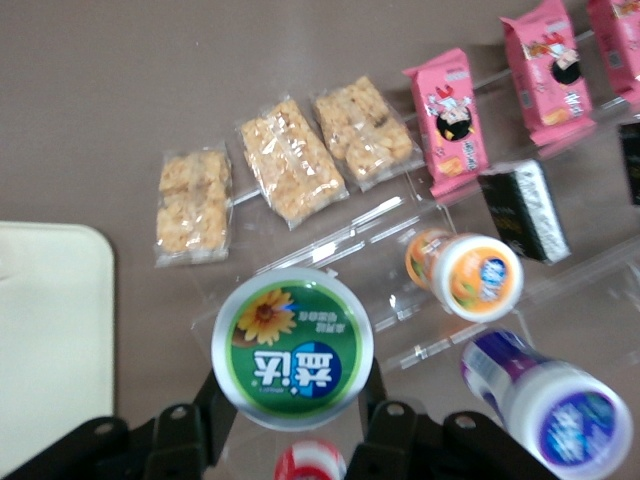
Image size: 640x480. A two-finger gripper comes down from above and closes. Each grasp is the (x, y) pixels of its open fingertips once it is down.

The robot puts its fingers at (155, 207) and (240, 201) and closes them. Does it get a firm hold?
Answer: Yes

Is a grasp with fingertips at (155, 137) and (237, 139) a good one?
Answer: No

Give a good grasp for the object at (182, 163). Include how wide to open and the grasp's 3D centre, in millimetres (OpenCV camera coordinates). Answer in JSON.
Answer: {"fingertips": [[151, 203], [244, 203]], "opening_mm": 87, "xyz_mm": [-120, -35, 365]}

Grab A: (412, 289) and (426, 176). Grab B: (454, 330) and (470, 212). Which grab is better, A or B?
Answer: B

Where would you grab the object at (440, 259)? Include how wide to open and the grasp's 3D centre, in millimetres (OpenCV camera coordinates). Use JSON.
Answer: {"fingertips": [[441, 321], [482, 221]], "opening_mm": 76, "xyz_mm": [98, 22, 273]}

